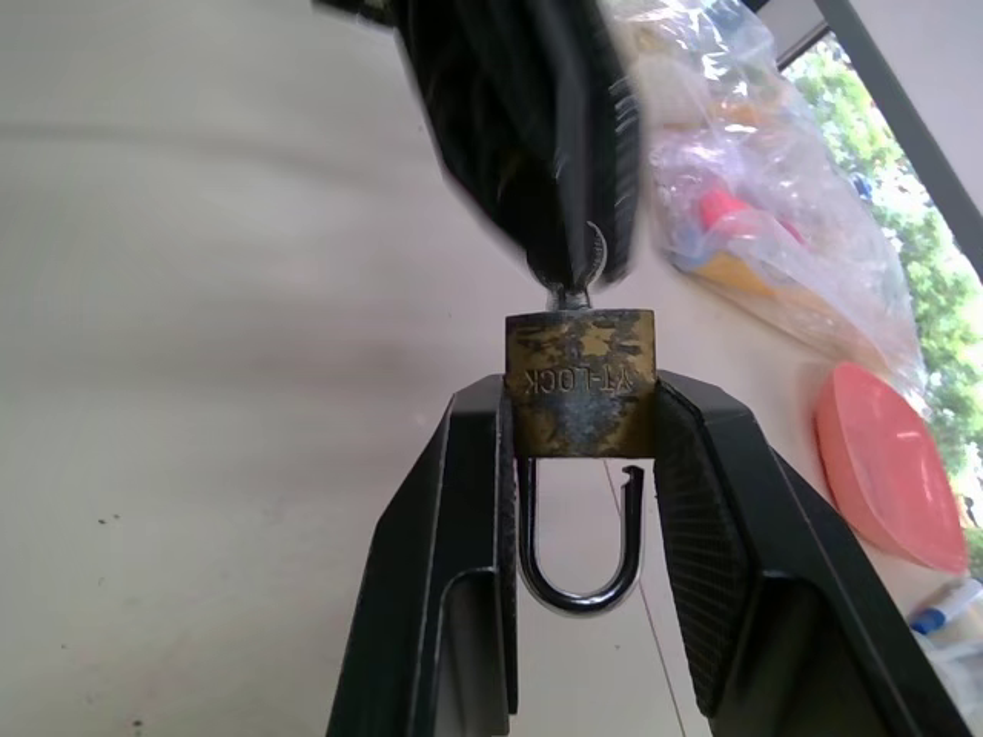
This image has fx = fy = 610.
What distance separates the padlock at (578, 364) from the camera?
That's 3.7 inches.

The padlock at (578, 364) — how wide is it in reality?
Roughly 0.9 inches.

